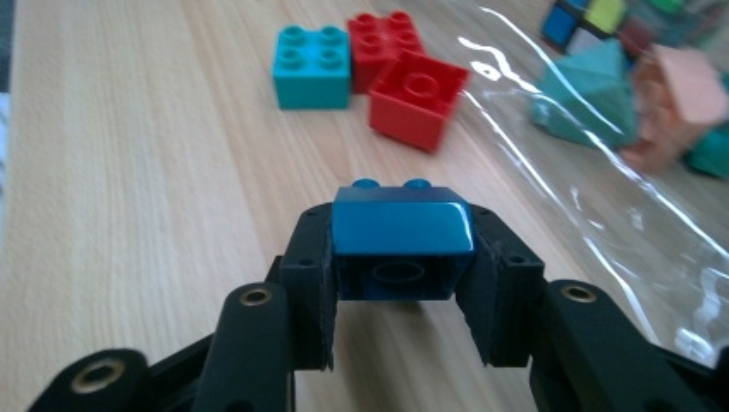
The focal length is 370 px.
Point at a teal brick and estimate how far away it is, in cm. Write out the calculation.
Pixel: (312, 67)
Endpoints: (312, 30), (312, 109)
Size in the image = 109 - 30 = 79 px
Actual size: about 3.6 cm
Depth = focal length * actual size / size in the image = 370 * 3.6 / 79 = 16.9 cm
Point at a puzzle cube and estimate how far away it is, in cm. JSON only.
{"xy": [585, 18], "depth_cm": 17.5}
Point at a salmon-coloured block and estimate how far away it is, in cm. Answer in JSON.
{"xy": [678, 95], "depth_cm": 13.3}
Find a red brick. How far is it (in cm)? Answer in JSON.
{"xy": [418, 98], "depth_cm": 14.3}
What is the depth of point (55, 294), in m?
0.120
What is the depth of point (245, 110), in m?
0.166
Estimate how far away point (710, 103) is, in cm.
13.1
